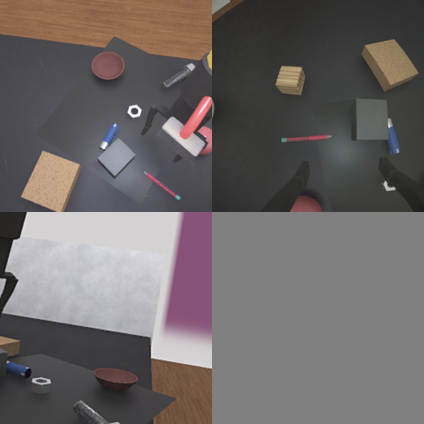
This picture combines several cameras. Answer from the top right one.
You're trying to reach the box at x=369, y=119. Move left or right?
Right

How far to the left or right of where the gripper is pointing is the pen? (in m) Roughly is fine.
0.06 m to the left

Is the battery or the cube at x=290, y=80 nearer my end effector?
The battery

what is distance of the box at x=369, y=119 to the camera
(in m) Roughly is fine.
0.20 m

